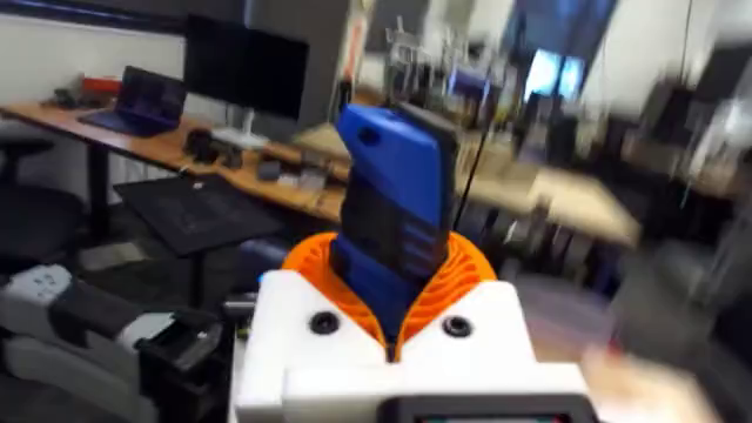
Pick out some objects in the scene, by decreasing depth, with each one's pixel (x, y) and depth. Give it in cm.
black computer monitor: [723, 73]; 411.0 cm
black office chair: [687, 306]; 298.3 cm
black laptop: [148, 103]; 182.8 cm
black computer monitor: [260, 71]; 175.6 cm
black headphones: [199, 143]; 165.1 cm
black office chair: [38, 225]; 141.4 cm

